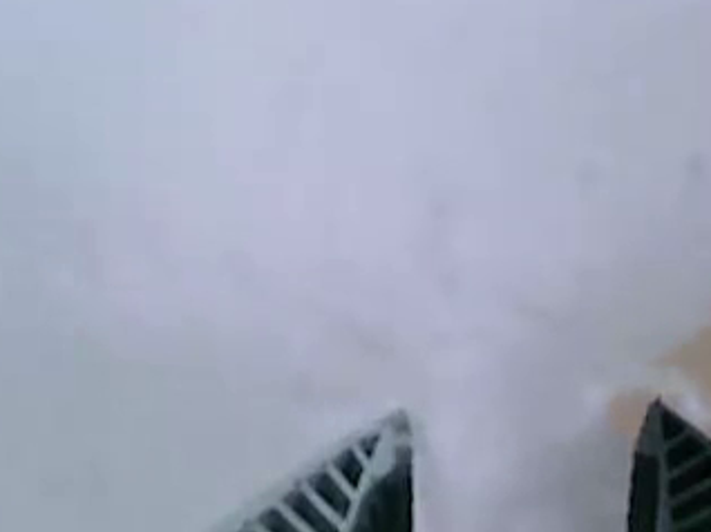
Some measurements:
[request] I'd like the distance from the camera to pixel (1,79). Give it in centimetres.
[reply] Pixel (1,79) lies at roughly 22.5 cm from the camera.
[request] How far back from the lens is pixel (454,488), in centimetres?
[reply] Pixel (454,488) sits 18.7 cm from the camera.
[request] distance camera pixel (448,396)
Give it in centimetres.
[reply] Looking through the camera, pixel (448,396) is about 19.2 cm away.
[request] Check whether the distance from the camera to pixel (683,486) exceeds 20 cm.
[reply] no
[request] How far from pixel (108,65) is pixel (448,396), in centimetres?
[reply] The actual distance between pixel (448,396) and pixel (108,65) is close to 10.2 cm.
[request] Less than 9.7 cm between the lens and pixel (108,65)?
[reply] no
